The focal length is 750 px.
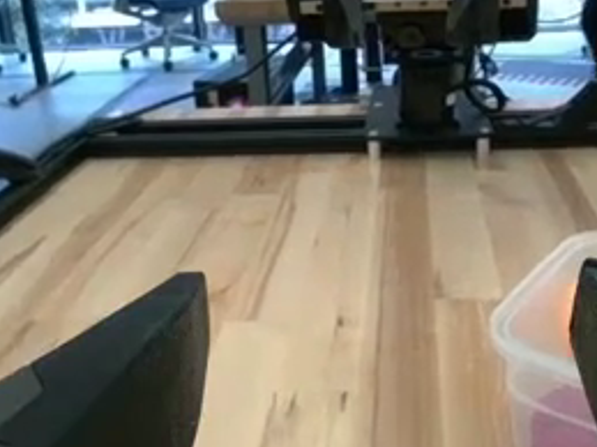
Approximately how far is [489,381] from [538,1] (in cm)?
30.4

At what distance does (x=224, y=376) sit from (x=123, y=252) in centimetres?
19.7

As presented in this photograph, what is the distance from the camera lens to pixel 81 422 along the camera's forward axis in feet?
0.219

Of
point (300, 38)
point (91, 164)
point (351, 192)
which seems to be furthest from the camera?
point (91, 164)

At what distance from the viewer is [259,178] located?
2.329 feet

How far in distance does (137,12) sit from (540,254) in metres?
4.269

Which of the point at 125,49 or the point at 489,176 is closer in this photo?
the point at 489,176

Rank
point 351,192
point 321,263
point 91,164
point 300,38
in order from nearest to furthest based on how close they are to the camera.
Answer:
point 321,263 < point 300,38 < point 351,192 < point 91,164

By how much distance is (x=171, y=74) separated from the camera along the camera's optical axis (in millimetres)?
4383

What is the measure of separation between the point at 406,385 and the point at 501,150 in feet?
1.275

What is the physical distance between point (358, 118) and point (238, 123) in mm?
136

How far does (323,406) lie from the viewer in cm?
39.4

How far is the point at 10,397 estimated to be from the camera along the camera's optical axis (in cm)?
7.0

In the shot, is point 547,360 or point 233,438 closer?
point 547,360

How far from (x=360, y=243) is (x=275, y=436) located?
22.0 cm

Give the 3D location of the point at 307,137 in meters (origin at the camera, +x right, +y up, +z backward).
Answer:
(0.010, 0.090, -0.771)

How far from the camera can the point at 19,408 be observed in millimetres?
68

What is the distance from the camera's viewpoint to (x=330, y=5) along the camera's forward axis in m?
0.549

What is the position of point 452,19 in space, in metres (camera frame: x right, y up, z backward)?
(0.107, 0.141, -0.504)

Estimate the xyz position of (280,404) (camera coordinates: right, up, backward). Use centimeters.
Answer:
(-0.9, -9.4, -39.8)

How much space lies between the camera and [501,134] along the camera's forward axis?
73.8 cm

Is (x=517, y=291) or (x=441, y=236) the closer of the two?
(x=517, y=291)

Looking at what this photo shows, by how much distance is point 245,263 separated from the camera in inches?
21.59
